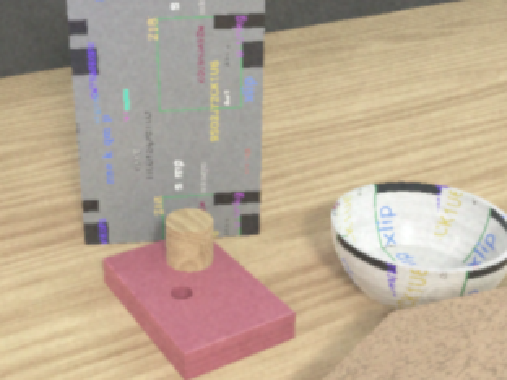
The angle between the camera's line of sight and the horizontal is 28 deg.
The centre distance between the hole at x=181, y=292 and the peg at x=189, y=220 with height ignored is 2.6 cm.
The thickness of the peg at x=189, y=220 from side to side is 2.1 cm.
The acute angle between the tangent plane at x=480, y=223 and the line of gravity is 13 deg.
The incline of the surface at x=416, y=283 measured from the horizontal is 81 deg.
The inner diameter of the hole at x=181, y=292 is 0.9 cm.
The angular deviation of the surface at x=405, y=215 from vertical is 22 deg.
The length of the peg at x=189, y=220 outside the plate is 2.0 cm.
